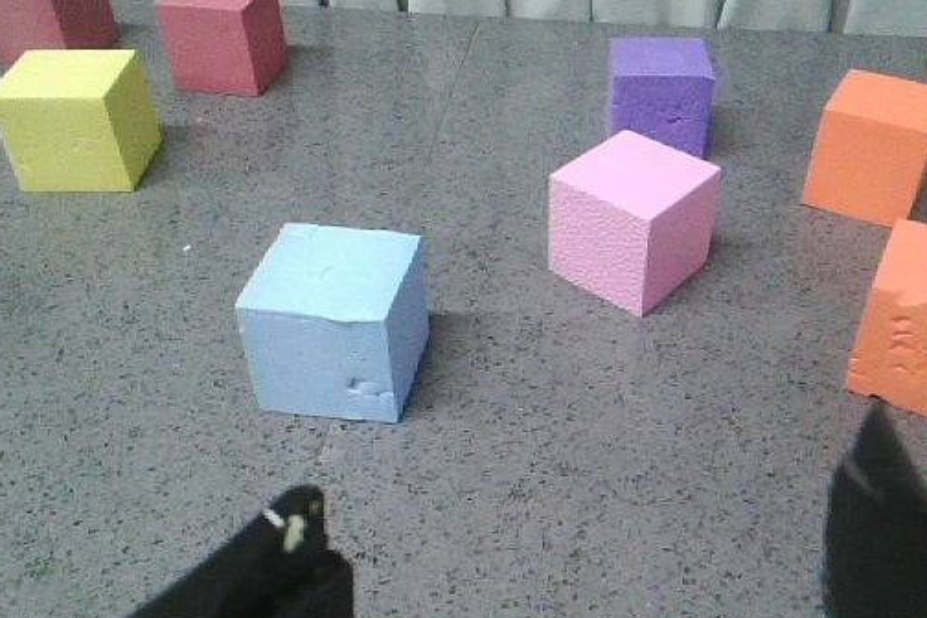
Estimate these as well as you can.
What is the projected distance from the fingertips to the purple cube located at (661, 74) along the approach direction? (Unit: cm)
44.6
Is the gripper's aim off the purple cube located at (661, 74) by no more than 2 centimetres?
No
